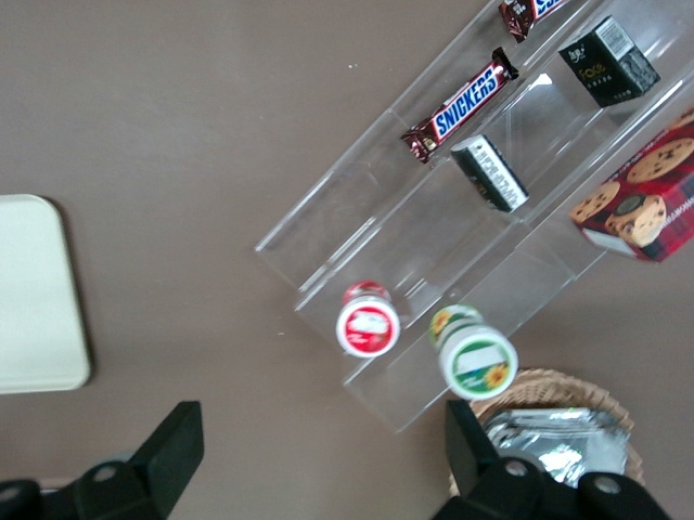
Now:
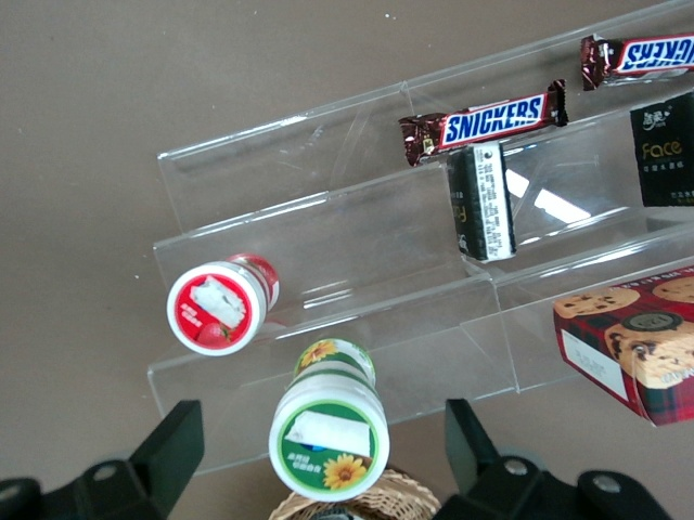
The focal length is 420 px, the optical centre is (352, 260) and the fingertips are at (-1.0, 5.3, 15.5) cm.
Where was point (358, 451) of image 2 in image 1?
[498, 361]
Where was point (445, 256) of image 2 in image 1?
[482, 212]
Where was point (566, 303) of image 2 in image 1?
[577, 211]
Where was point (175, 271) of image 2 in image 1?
[318, 317]
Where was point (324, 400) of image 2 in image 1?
[465, 345]
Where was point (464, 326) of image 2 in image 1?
[518, 248]
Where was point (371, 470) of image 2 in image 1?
[511, 367]
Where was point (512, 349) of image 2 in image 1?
[557, 254]
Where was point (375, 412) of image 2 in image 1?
[496, 335]
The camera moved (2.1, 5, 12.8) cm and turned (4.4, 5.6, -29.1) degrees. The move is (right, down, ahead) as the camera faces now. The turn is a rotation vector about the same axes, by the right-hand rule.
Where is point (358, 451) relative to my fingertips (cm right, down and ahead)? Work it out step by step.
In image 1: (498, 361)
Lens distortion: small
With the camera's turn undone = (498, 361) rotated by (-4.4, -5.6, 29.1) degrees = (383, 441)
Parallax in x = 383 − 358 = 25 px
Pixels from centre = 383 − 352 = 31 px
Depth = (focal length × move right − pixels from centre × move ahead) ÷ parallax = (420 × 2.1 − 31 × 12.8) ÷ 25 = (882 − 396.8) ÷ 25 = 485.2 ÷ 25 = 19.4 cm
Right of the camera = (x − centre x) × depth ÷ focal length = (358 − 352) × 19.4 ÷ 420 = 0.3 cm
Down from the camera = (y − centre y) × depth ÷ focal length = (451 − 260) × 19.4 ÷ 420 = 8.8 cm
From the fingertips = (right, down, depth) − fingertips = (0.3, 8.8, 19.4) − (-1.0, 5.3, 15.5) = (1.3, 3.5, 3.9) cm
If I closed now, would that point be between the fingertips? no
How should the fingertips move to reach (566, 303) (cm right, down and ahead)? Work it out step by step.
In image 1: (577, 211)
Lens distortion: small
With the camera's turn undone = (577, 211) rotated by (-4.4, -5.6, 29.1) degrees = (517, 344)
Parallax in x = 517 − 566 = -49 px
Pixels from centre = 517 − 352 = 165 px
Depth = (focal length × move right − pixels from centre × move ahead) ÷ parallax = (420 × 2.1 − 165 × 12.8) ÷ (-49) = (882 − 2112) ÷ (-49) = -1230 ÷ (-49) = 25.1 cm
Right of the camera ≈ 13.0 cm
Down from the camera ≈ 2.6 cm
From the fingertips = (right, down, depth) − fingertips = (13.0, 2.6, 25.1) − (-1.0, 5.3, 15.5) = (14.0, -2.7, 9.6) cm
If I closed now, would that point be between the fingertips? no
